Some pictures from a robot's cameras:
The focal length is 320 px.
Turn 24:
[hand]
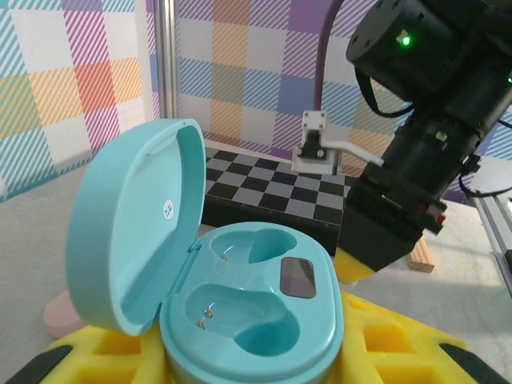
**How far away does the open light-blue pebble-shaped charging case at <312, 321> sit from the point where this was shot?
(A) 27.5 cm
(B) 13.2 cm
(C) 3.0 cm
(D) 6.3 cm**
(D) 6.3 cm

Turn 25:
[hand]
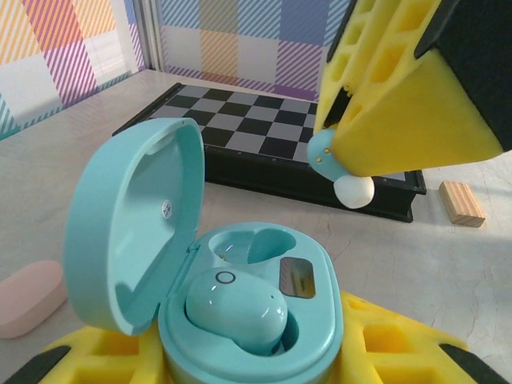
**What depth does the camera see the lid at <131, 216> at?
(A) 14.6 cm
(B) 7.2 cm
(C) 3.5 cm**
(B) 7.2 cm

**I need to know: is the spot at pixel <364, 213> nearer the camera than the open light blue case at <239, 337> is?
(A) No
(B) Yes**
(A) No

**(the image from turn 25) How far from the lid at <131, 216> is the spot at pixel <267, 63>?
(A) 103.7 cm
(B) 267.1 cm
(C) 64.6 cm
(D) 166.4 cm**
(C) 64.6 cm

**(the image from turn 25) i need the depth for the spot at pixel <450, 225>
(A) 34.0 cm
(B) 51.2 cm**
(A) 34.0 cm

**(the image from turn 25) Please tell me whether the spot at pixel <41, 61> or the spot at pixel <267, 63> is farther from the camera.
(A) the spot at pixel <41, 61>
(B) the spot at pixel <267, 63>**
(B) the spot at pixel <267, 63>

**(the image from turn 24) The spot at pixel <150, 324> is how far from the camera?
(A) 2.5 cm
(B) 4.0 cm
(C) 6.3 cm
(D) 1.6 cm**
(C) 6.3 cm

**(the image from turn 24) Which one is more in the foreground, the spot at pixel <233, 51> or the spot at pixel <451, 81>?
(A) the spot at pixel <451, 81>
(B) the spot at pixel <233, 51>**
(A) the spot at pixel <451, 81>

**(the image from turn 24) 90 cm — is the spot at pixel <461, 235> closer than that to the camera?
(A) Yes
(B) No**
(A) Yes

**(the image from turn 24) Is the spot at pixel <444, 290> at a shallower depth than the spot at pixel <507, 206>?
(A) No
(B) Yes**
(B) Yes

